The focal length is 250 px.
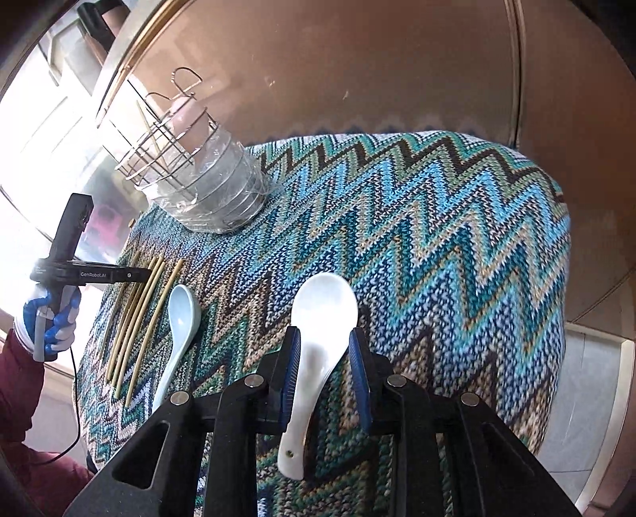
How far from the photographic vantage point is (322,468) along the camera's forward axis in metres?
0.110

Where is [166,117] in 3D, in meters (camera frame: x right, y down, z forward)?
(-0.129, -0.125, 0.141)

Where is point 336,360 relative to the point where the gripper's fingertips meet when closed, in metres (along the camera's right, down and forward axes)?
(0.006, 0.017, 0.009)

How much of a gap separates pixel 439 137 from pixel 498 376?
0.660 ft

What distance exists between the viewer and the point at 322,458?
11.3 centimetres

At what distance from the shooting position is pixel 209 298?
0.678 ft

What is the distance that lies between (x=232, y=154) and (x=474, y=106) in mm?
230

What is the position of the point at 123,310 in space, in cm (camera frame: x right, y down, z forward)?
(-30.0, 6.0, 27.2)

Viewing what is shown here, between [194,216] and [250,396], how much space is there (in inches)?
8.42

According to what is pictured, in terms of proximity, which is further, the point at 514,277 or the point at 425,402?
the point at 514,277

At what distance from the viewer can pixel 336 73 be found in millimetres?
190

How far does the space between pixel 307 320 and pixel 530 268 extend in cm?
14.7

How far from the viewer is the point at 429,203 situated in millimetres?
161

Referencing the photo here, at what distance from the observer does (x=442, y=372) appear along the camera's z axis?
113 millimetres

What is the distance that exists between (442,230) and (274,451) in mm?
182

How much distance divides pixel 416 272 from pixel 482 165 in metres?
0.114

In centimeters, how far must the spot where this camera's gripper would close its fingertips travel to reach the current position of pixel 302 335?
2.7

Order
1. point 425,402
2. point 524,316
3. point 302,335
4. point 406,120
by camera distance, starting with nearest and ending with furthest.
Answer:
point 425,402 < point 524,316 < point 302,335 < point 406,120

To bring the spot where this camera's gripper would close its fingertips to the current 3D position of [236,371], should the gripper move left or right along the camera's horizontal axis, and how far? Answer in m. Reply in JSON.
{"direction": "left", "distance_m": 0.066}

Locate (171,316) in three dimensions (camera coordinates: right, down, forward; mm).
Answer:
(-145, 43, 198)

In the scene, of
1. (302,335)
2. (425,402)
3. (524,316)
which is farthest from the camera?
(302,335)

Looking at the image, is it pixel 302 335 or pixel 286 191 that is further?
pixel 286 191

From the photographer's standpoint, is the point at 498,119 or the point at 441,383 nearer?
the point at 441,383

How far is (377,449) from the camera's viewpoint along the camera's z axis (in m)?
0.106

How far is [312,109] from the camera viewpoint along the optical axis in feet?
0.810

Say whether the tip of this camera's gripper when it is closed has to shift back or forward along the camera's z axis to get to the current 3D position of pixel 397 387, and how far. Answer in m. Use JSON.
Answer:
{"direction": "back", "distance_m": 0.056}

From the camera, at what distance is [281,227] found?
0.213m
